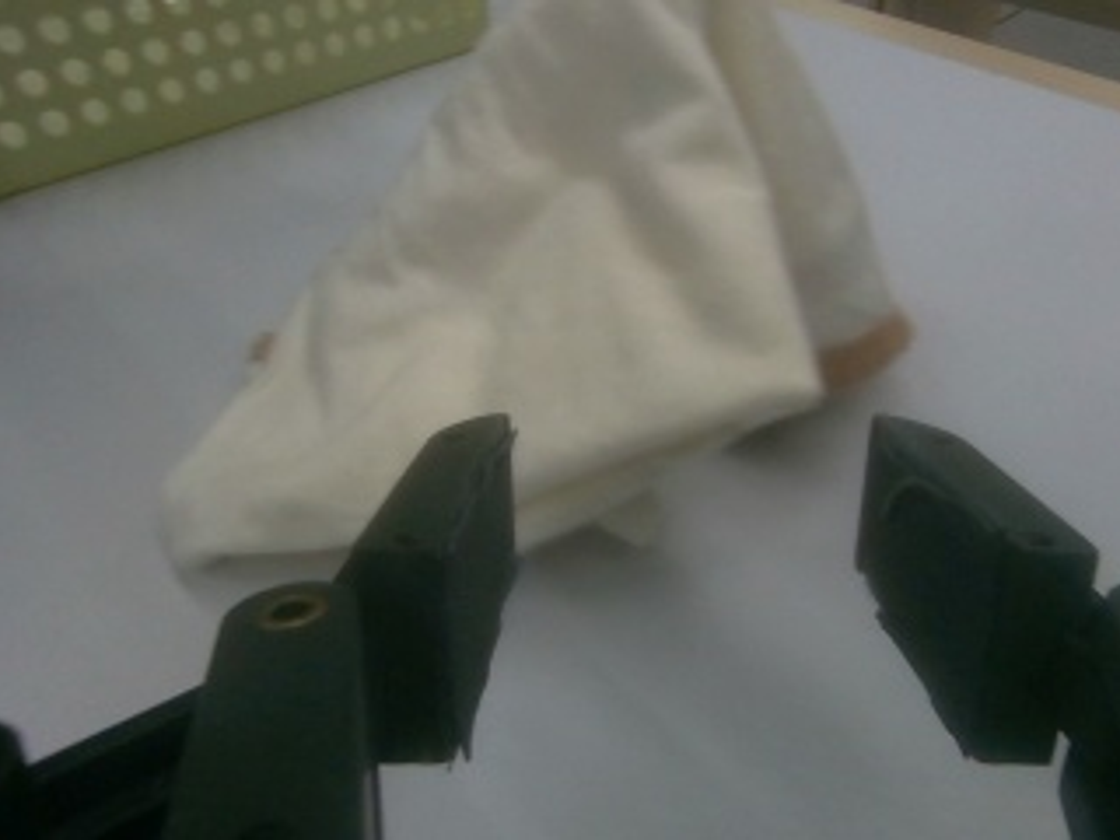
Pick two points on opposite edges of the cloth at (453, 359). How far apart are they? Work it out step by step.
Actual span ~ 17.3 cm
Endpoints: (176, 555), (817, 103)
Apparent span = sqrt((817 - 176)**2 + (555 - 103)**2) = 784 px
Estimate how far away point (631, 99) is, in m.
0.15
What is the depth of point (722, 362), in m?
0.13
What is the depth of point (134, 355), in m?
0.23
